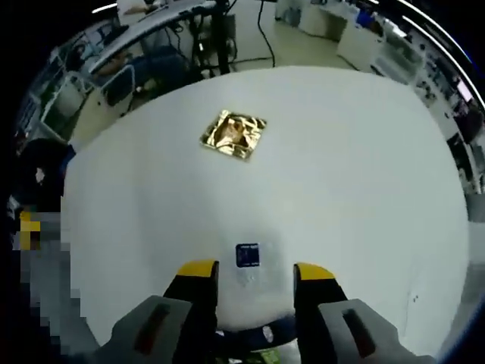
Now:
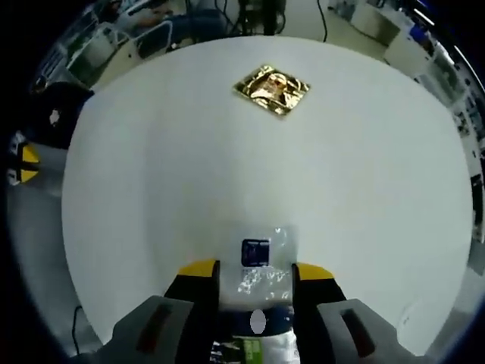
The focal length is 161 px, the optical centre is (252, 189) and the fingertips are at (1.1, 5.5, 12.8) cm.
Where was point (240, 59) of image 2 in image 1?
[200, 108]
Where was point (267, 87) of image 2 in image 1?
[229, 133]
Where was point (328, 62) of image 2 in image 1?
[279, 88]
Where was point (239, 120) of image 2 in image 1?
[210, 170]
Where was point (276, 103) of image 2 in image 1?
[239, 147]
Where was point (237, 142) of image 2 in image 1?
[214, 190]
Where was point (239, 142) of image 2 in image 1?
[215, 190]
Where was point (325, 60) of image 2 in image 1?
[278, 86]
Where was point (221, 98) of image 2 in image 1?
[190, 153]
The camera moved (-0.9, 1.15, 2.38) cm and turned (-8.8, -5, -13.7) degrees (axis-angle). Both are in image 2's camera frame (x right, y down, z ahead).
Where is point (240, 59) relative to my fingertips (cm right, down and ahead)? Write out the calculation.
Match in image 1: (200, 108)
Lens distortion: too large to triangulate
Depth by eye ≈ 15.1 cm
Right of the camera ≈ -1.5 cm
Down from the camera ≈ -16.2 cm
Offset = (right, down, depth) - fingertips = (-1.5, -16.2, 15.1) - (1.1, 5.5, 12.8) = (-2.6, -21.7, 2.3) cm
Between the fingers? no
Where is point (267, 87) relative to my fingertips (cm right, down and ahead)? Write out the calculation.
Match in image 1: (229, 133)
Lens distortion: too large to triangulate
Depth by eye ≈ 14.2 cm
Right of the camera ≈ 1.6 cm
Down from the camera ≈ -10.6 cm
Offset = (right, down, depth) - fingertips = (1.6, -10.6, 14.2) - (1.1, 5.5, 12.8) = (0.5, -16.1, 1.4) cm
Between the fingers? no
